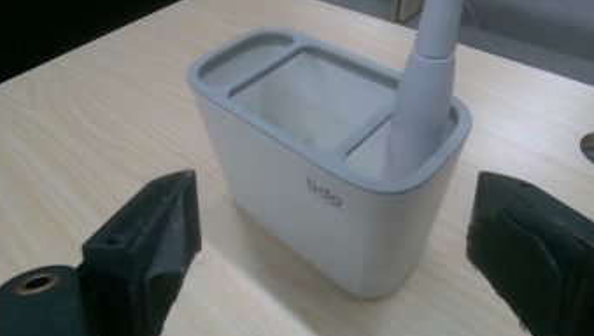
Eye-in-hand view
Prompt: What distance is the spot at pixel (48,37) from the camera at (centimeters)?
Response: Depth: 89.4 centimeters.

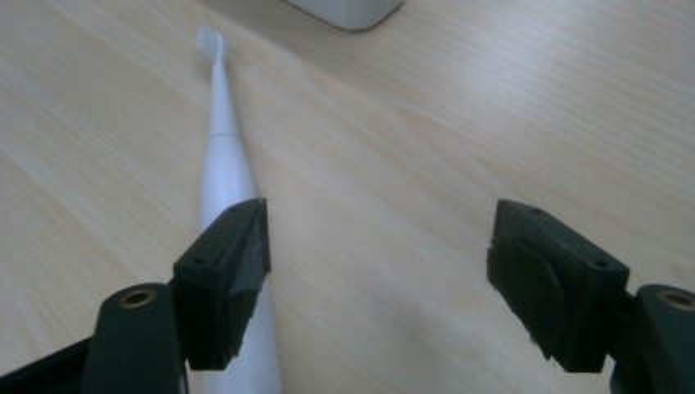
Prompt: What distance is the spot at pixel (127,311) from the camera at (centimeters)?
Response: Depth: 6.1 centimeters.

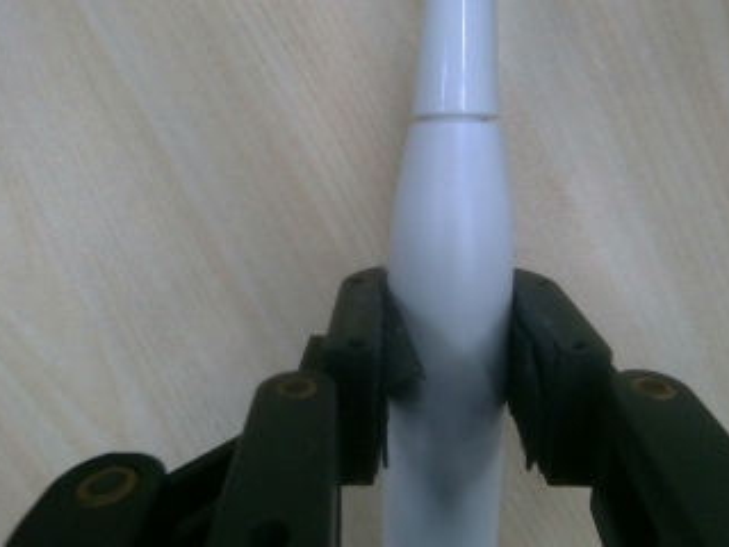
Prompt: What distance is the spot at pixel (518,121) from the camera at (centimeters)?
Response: Depth: 12.1 centimeters.

